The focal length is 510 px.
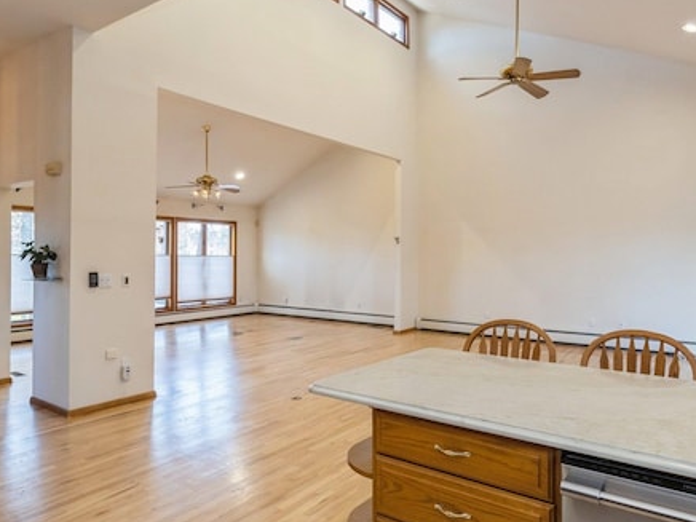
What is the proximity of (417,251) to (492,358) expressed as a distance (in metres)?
6.81

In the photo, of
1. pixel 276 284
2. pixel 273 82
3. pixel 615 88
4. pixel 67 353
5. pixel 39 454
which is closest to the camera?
pixel 39 454

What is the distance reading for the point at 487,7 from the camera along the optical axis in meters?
6.74

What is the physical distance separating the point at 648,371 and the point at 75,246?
4.21 metres

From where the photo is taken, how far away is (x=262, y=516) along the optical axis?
2.73m

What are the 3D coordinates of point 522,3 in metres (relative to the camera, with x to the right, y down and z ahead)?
(2.07, -3.04, 5.86)

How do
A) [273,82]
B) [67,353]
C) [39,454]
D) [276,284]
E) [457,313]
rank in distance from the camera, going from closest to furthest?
[39,454]
[67,353]
[273,82]
[457,313]
[276,284]

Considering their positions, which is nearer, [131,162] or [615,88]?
[131,162]

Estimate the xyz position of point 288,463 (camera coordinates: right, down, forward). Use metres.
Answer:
(-0.38, 1.33, 3.38)

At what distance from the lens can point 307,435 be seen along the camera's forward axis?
3898 mm

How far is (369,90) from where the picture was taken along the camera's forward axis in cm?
768

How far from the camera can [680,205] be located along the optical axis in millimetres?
6538

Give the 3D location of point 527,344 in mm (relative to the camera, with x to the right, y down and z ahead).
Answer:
(897, 413, 2483)

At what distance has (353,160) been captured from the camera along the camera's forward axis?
993 cm

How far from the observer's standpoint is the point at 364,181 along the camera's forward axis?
9.79m

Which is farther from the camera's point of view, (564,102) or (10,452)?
(564,102)

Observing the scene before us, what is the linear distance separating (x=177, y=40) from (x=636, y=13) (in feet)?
14.9

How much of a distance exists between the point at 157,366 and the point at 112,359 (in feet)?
5.72

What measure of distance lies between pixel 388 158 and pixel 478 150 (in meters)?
1.51

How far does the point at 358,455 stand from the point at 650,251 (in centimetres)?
635

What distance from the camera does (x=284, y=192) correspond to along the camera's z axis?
36.0 feet

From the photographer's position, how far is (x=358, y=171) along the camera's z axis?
32.4 ft

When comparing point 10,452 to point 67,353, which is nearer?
point 10,452
